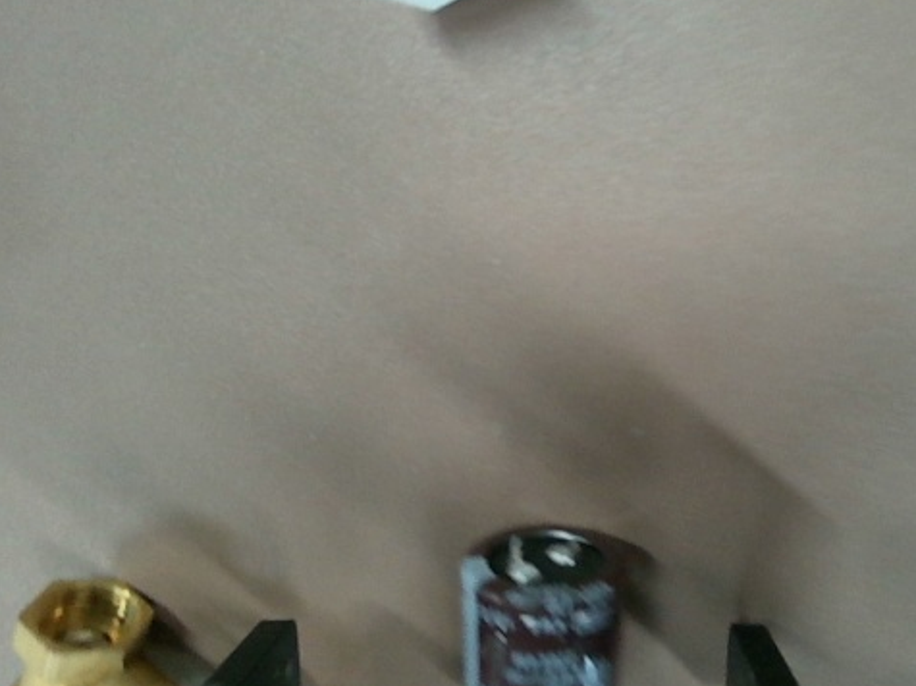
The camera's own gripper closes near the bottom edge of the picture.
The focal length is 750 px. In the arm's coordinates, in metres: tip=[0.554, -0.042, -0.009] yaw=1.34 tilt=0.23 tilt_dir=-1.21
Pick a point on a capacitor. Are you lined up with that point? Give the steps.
Capacitor: at (542, 586)
Going straight down, the gripper lands at: (512, 666)
Error right in the image ≈ 0.014 m
Error up in the image ≈ 0.034 m
Image right, in the arm's axes = (cos(yaw), sin(yaw)) = (cos(1.34), sin(1.34)) = (0.229, 0.973)
Image up, in the arm's axes = (-sin(yaw), cos(yaw)) = (-0.973, 0.229)
Move = error right * image right + error up * image up = 0.014 * (0.229, 0.973) + 0.034 * (-0.973, 0.229) = (-0.030, 0.021) m
New position = tip + move = (0.554, -0.042) + (-0.030, 0.021) = (0.524, -0.021) m
Length of the move = sqrt((-0.030)^2 + 0.021^2) = 0.037 m
Lined up (within 0.02 m)? 0.037 >= 0.02, so no
